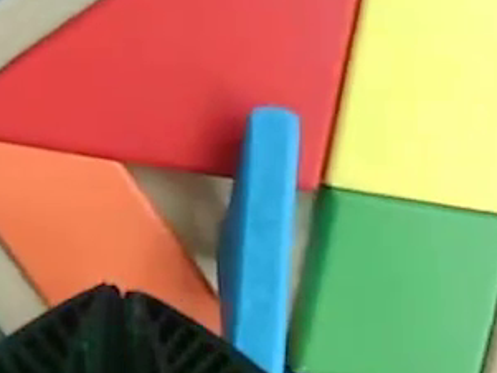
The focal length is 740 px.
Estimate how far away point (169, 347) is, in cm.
10.4
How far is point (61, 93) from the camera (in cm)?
12.7
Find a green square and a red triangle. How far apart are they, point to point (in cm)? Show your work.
Green square: at (405, 278), depth ~ 13.5 cm
Red triangle: at (233, 25), depth ~ 12.7 cm
Gap in the image plane ~ 5.4 cm
Depth gap = 13.5 - 12.7 = 0.8 cm
Straight-line distance = sqrt(gap in the image plane**2 + depth gap**2) = sqrt(5.4**2 + 0.8**2) = 5.5 cm
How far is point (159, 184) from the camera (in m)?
0.13
